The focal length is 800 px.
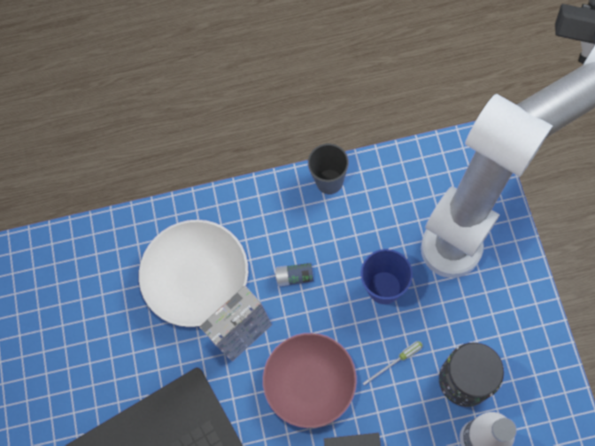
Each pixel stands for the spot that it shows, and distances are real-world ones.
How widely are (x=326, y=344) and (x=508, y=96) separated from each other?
1.430 metres

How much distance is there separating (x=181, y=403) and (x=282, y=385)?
0.166m

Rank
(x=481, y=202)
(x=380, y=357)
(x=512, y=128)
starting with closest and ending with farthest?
(x=512, y=128), (x=481, y=202), (x=380, y=357)

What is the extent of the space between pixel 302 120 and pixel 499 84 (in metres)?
0.622

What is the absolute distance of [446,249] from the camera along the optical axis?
50.43 inches

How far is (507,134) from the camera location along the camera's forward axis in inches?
40.04

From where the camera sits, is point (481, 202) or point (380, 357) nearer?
point (481, 202)

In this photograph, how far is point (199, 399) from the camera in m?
1.303

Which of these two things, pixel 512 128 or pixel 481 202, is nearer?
pixel 512 128

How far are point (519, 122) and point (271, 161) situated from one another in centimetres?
147.3

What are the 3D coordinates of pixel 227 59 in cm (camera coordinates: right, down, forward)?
(-22.5, -52.3, 256.4)

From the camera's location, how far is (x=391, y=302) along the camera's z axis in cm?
132.2

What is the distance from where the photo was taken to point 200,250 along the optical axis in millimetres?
1389

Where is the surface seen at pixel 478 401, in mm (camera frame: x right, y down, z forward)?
(270, 266, 1191)

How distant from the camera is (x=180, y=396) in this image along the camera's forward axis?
4.289ft

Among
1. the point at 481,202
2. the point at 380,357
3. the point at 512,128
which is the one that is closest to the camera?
the point at 512,128

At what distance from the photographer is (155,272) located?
1.367m

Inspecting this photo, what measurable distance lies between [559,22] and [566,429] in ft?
2.108

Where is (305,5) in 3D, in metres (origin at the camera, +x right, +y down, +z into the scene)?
(0.025, -0.708, 2.607)

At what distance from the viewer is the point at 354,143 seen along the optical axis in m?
2.444

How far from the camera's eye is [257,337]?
4.368 ft

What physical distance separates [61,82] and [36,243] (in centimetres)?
129.2
